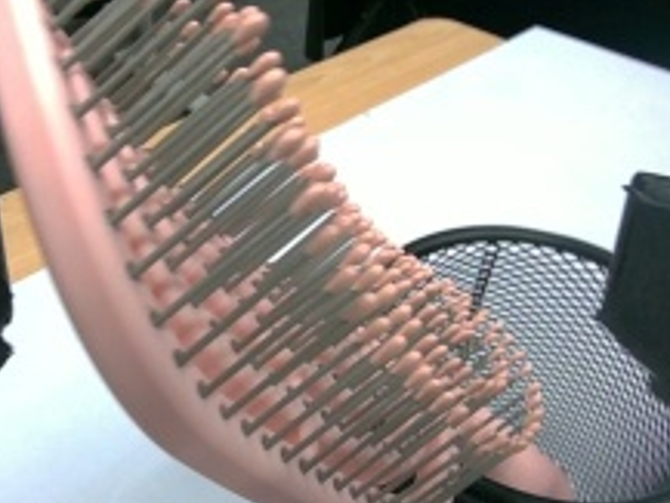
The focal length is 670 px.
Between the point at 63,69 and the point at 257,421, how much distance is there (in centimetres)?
4.2

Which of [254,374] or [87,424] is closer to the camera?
[254,374]

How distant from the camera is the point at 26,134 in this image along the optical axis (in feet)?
0.20

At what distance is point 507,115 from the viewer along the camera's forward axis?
44.4 cm

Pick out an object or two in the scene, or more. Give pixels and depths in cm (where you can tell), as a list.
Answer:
- cup (563,473)
- brush (226,276): 6.6 cm

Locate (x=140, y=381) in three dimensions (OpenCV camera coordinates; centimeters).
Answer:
(-1.8, 1.2, 6.1)

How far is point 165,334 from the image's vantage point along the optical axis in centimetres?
6.3

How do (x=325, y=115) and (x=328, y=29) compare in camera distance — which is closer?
(x=325, y=115)

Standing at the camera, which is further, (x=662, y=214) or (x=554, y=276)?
(x=554, y=276)

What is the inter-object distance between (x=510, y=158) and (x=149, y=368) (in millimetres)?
372

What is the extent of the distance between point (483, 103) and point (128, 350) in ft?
1.40

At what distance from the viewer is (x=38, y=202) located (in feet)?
0.20

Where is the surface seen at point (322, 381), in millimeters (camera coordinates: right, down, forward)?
(-2, 15, 80)

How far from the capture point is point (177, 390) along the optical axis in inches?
2.47

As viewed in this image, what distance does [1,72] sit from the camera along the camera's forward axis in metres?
0.06

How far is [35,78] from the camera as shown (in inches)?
2.42

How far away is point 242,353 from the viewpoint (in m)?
0.07
